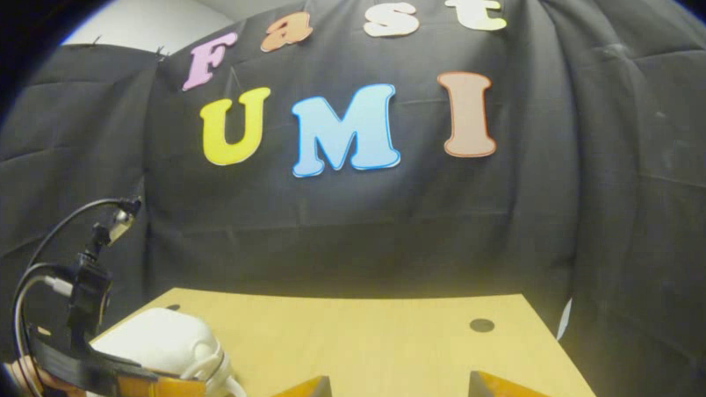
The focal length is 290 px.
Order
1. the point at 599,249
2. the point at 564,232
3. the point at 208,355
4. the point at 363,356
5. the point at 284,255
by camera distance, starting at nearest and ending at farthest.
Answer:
the point at 208,355
the point at 363,356
the point at 599,249
the point at 564,232
the point at 284,255

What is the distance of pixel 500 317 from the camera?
1.591 feet

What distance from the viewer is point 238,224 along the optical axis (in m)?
0.907

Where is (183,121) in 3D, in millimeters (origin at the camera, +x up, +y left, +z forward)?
(407, 726, 1002)

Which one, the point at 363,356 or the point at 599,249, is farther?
the point at 599,249

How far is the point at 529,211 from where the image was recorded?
2.198ft

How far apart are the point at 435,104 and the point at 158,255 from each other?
1.246 metres

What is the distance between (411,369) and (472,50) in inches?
38.90

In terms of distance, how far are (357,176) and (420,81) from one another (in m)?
0.384

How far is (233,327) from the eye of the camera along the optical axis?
21.92 inches

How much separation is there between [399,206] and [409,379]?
0.523m

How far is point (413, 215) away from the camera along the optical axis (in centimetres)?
76.4

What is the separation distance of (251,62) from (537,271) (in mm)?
1299

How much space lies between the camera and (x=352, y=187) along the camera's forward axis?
0.811 meters

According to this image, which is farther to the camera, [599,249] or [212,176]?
[212,176]

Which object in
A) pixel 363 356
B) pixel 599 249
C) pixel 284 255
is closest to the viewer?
pixel 363 356

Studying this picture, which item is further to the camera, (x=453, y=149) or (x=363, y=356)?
(x=453, y=149)

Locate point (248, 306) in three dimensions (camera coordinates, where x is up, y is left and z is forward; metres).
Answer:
(-0.310, 0.290, 0.665)

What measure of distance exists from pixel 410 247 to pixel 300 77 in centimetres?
73.0

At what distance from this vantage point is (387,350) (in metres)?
0.434

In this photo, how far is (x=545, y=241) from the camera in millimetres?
653

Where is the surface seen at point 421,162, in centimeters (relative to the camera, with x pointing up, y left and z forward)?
(11.9, -18.7, 76.2)

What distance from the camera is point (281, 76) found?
0.899 meters
